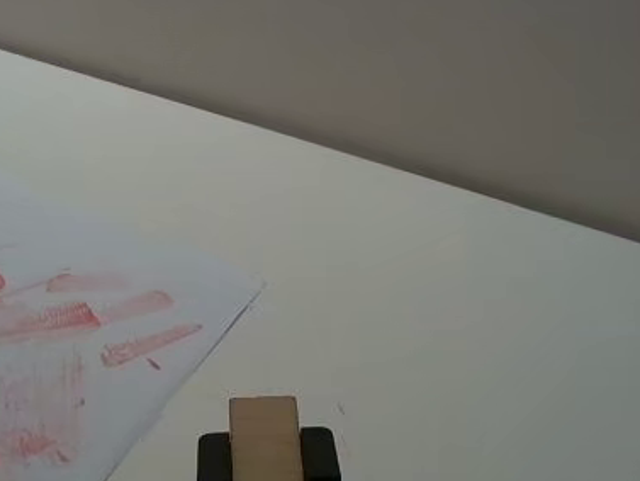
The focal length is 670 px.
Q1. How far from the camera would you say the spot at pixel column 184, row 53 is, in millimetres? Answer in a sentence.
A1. The spot at pixel column 184, row 53 has a depth from the camera of 402 mm.

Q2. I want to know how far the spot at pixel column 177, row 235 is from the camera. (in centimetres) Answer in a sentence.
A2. Relative to the camera, the spot at pixel column 177, row 235 sits at a depth of 32.0 cm.

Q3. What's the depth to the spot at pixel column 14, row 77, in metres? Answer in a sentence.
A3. The distance from the camera to the spot at pixel column 14, row 77 is 0.417 m.

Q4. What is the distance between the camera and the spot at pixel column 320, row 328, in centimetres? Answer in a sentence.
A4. Measured from the camera, the spot at pixel column 320, row 328 is 28.6 cm away.

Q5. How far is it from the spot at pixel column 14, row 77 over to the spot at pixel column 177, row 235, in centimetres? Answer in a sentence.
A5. The distance from the spot at pixel column 14, row 77 to the spot at pixel column 177, row 235 is 19.1 cm.

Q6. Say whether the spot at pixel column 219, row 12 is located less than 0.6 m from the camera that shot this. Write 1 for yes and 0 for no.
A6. 1

